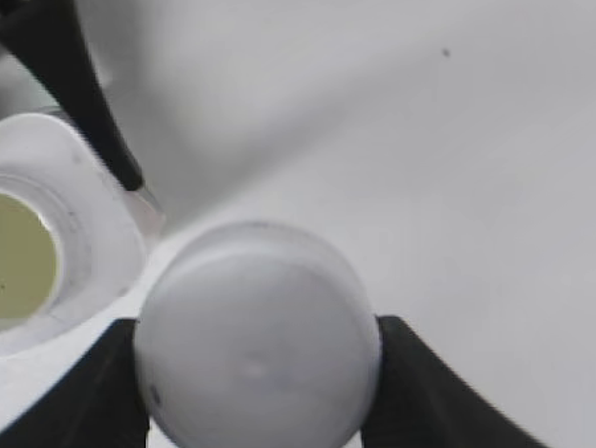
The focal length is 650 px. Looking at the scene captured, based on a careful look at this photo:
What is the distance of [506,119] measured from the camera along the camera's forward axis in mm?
273

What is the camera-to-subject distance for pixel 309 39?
0.850 feet

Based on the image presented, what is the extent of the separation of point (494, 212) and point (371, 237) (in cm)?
5.3

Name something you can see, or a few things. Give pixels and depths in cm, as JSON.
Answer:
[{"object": "white cap", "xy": [258, 347], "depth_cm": 10.3}]

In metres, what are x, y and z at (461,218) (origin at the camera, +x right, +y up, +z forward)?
(0.068, 0.002, 0.276)

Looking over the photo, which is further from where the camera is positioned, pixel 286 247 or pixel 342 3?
pixel 342 3

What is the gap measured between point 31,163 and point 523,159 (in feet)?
0.646

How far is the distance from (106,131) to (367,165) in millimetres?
113

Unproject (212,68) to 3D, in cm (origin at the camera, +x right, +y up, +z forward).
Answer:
(-3.4, 6.2, 25.6)

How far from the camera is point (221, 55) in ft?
0.840

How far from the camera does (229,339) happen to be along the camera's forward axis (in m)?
0.103

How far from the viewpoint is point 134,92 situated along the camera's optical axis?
0.254 meters

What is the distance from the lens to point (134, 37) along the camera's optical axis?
0.825ft

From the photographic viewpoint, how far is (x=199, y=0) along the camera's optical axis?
0.828 ft

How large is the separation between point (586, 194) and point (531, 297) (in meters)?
0.049

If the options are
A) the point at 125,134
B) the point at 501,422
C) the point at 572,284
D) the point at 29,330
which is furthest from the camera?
the point at 572,284

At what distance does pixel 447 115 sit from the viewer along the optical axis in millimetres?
270

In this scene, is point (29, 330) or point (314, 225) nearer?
point (29, 330)
